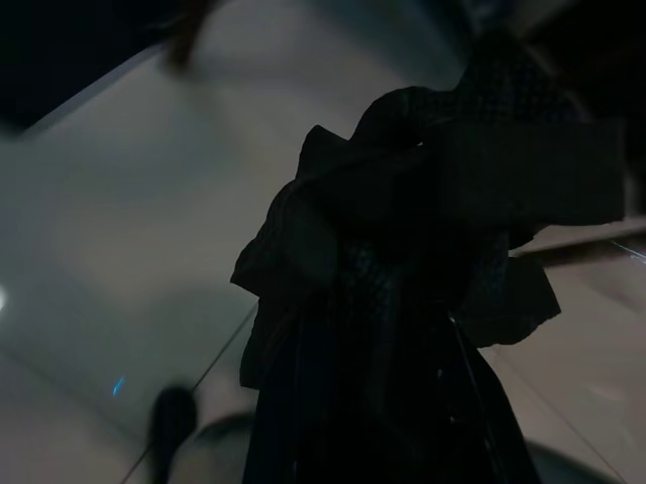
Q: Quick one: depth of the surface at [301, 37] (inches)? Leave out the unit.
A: 36.7
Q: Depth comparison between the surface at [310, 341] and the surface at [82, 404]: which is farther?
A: surface at [82, 404]
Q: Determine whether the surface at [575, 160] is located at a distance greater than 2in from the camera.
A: Yes
